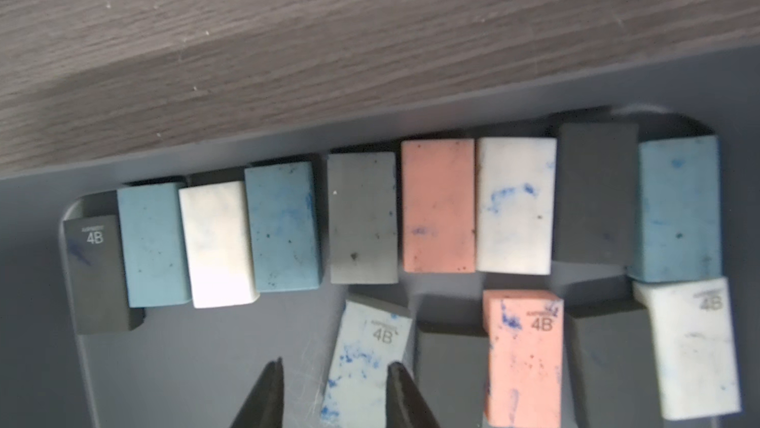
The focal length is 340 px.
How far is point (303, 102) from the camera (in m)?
0.134
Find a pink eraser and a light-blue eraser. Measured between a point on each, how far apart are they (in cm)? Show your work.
Pink eraser: pixel (437, 162), depth ≈ 11.9 cm
Light-blue eraser: pixel (153, 240), depth ≈ 13.1 cm
Difference in the image plane ≈ 10.9 cm
Depth difference = 13.1 − 11.9 = 1.2 cm
Straight-line distance = √(difference in the image plane² + depth difference²) = √(10.9² + 1.2²) = 11.0 cm
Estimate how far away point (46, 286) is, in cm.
14.0
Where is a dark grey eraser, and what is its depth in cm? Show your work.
Position in the image: (596, 192)
Opposite edges: (594, 262), (599, 123)
Size in pixels = √((599 − 594)² + (262 − 123)²) = 139 px
Actual size ≈ 4.4 cm
Distance from the camera = focal length × actual size ÷ size in pixels = 340 × 4.4 ÷ 139 = 10.8 cm
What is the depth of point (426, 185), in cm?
11.9
